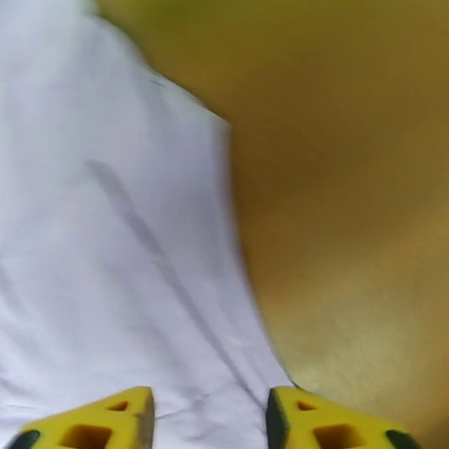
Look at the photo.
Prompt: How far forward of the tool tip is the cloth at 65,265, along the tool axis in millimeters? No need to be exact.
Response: Around 104 mm

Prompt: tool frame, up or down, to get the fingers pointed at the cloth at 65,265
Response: Down

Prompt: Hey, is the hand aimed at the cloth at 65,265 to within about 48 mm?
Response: No

